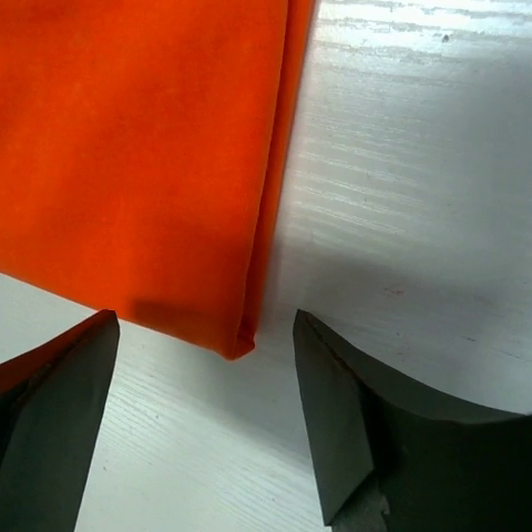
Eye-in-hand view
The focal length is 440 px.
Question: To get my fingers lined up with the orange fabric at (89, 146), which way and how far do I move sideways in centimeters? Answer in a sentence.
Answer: The horizontal offset in the image from the tool tip to the orange fabric is 4 centimetres left.

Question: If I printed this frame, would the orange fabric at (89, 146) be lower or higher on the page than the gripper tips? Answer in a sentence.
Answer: In the frame, the orange fabric at (89, 146) appears higher than the gripper tips.

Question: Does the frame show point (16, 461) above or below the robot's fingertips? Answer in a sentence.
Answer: In the frame, point (16, 461) is below the robot's fingertips.

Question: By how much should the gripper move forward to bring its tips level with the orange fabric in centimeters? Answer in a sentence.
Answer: The remaining forward travel before the fingers are even with the orange fabric is 5 centimetres.

